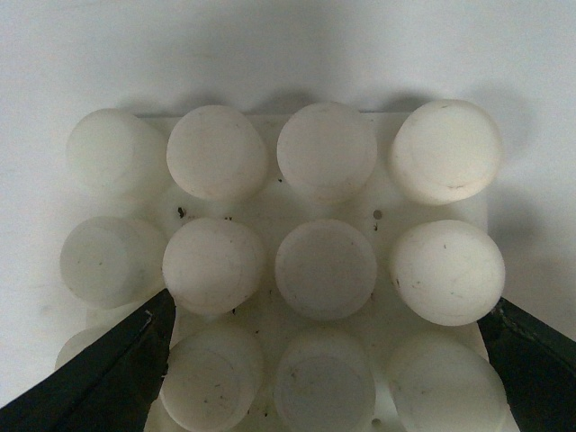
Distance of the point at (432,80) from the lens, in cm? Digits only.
11
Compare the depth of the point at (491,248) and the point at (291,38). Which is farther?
point at (291,38)
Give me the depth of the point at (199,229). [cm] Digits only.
9
